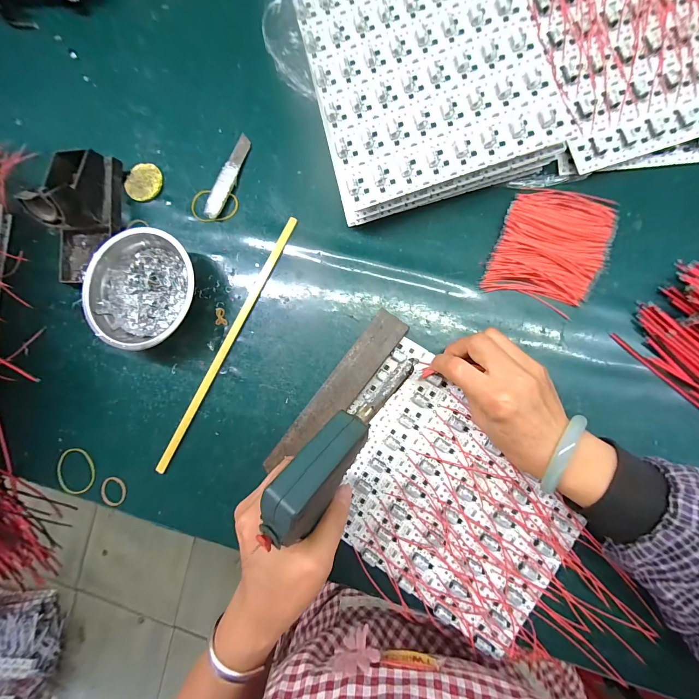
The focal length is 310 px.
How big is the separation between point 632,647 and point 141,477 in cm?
50.2

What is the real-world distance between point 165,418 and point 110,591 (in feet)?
4.43

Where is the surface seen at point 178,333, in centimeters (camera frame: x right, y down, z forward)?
(-19.4, -1.8, 35.0)

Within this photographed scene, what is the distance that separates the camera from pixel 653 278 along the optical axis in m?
0.29

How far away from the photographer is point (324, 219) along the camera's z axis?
0.34 metres

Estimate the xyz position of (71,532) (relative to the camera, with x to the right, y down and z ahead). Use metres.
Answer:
(-0.991, 0.652, 1.101)

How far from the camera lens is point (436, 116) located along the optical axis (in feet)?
0.95

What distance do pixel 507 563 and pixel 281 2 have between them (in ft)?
2.03

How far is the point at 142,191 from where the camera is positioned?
37.6 centimetres

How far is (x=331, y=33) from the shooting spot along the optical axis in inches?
12.23

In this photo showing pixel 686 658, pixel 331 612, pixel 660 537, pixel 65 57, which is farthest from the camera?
pixel 65 57

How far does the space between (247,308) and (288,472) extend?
0.691ft

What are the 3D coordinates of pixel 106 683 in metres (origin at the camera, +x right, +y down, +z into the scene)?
(-0.921, 1.267, 1.170)

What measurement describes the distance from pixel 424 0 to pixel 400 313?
304mm

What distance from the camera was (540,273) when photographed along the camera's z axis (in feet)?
0.98

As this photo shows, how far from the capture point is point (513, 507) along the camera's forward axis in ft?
0.95

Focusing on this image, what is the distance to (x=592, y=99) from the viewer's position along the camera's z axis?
11.77 inches

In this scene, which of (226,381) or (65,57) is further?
(65,57)

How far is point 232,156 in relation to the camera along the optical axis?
36.2cm

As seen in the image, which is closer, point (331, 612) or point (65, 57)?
point (331, 612)

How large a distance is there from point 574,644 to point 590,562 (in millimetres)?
68

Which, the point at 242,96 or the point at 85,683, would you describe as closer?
the point at 242,96

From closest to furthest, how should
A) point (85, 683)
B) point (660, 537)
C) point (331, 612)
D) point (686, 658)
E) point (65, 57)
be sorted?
point (660, 537), point (686, 658), point (331, 612), point (65, 57), point (85, 683)
